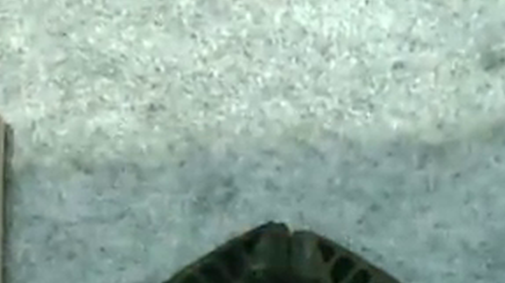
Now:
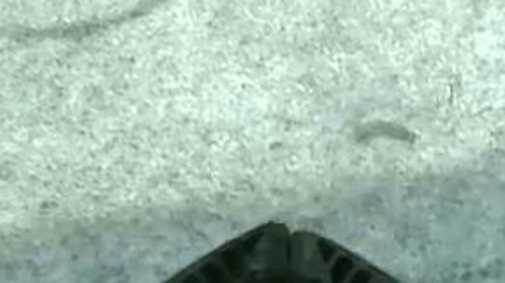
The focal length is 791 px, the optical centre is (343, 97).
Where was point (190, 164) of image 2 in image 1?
[307, 78]
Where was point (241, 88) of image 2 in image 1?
[364, 3]
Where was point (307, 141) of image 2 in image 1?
[432, 64]
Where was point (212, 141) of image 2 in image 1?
[330, 56]
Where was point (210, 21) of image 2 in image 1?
out of view
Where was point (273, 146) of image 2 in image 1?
[396, 66]
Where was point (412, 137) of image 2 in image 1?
out of view
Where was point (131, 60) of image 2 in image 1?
out of view
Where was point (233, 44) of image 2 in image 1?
out of view
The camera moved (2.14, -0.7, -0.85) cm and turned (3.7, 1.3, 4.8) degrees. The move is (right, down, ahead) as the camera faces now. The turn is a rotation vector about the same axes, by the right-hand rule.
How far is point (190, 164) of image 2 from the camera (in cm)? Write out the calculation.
Same point in image 1: (307, 78)
Lens distortion: small
Corrected for the turn = (307, 78) rotated by (-3.7, -1.3, -4.8) degrees = (290, 133)
Disparity in x = 290 - 190 = 100 px
Pixels from centre = 290 - 343 = -53 px
Depth = (focal length * move right - pixels from centre * move ahead) / disparity = (791 * 2.14 - (-53) * (-0.85)) / 100 = (1692.74 - 45.05) / 100 = 1647.69 / 100 = 16.5 cm
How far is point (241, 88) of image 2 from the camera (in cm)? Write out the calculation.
Same point in image 1: (364, 3)
Lens distortion: small
Corrected for the turn = (364, 3) rotated by (-3.7, -1.3, -4.8) degrees = (340, 54)
Disparity in x = 340 - 241 = 99 px
Pixels from centre = 340 - 343 = -3 px
Depth = (focal length * move right - pixels from centre * move ahead) / disparity = (791 * 2.14 - (-3) * (-0.85)) / 99 = (1692.74 - 2.55) / 99 = 1690.19 / 99 = 17.1 cm
